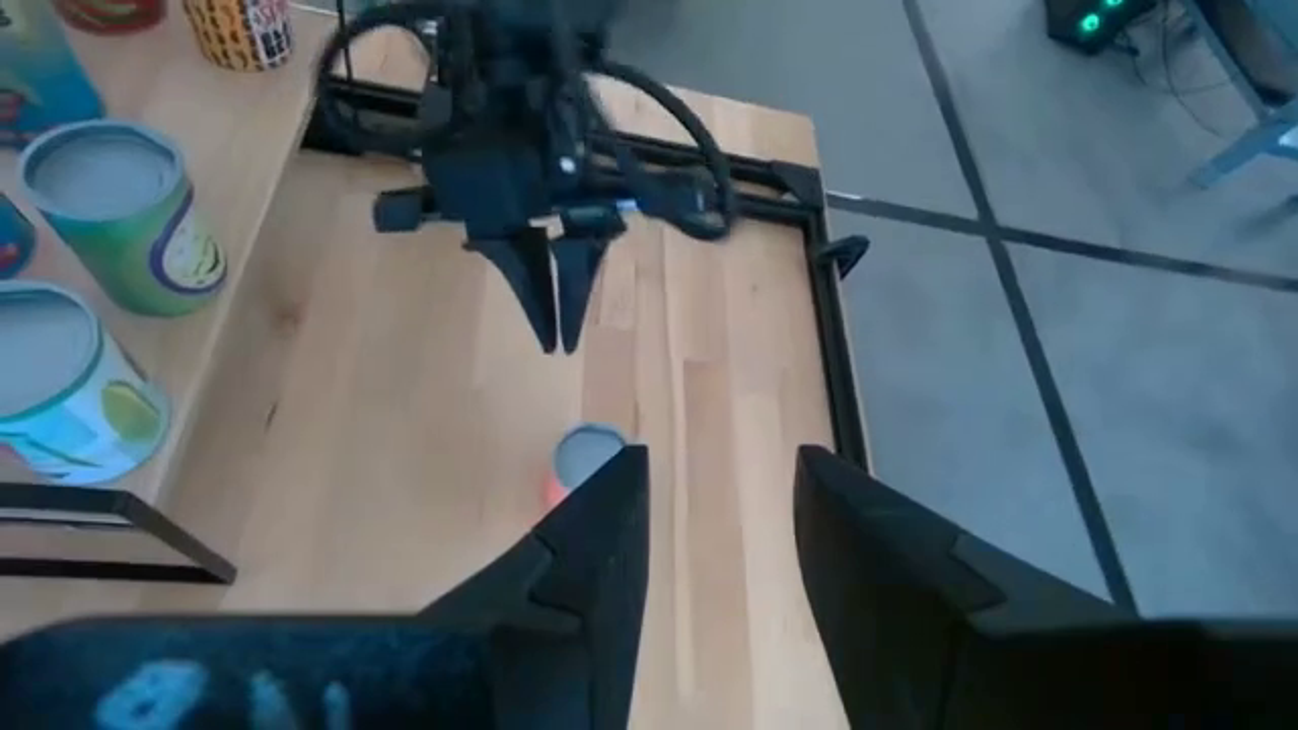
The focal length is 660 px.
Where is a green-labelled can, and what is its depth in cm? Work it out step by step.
Pixel: (102, 169)
Endpoints: (77, 257), (183, 169)
Span in pixels = sqrt((183 - 77)**2 + (257 - 169)**2) = 138 px
Actual span ~ 6.7 cm
Distance from the camera = focal length * actual span / span in pixels = 660 * 6.7 / 138 = 32.0 cm
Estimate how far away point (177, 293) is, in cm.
35.5
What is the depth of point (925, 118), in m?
2.425
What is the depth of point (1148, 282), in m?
2.278
